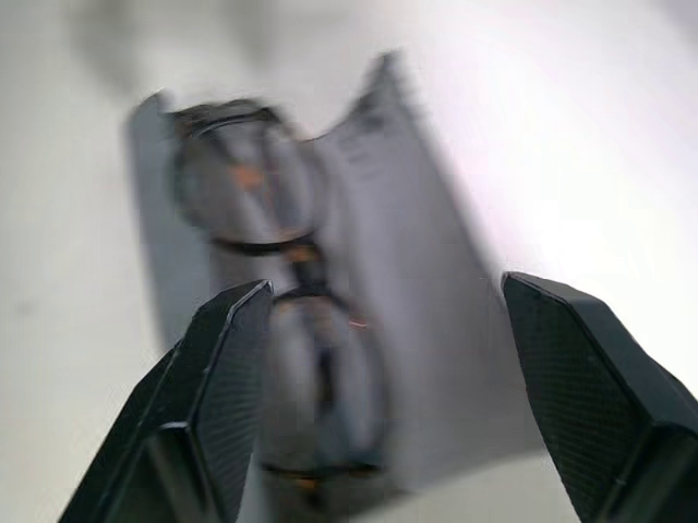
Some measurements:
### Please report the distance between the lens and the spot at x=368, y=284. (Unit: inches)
6.6 in.

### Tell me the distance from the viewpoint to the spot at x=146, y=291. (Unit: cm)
14.9 cm.

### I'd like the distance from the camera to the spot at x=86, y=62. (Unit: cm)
18.9 cm.

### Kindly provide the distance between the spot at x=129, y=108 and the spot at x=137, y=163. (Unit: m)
0.034 m.

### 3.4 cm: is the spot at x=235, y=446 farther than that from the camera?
Yes.

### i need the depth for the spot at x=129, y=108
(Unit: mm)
183 mm.

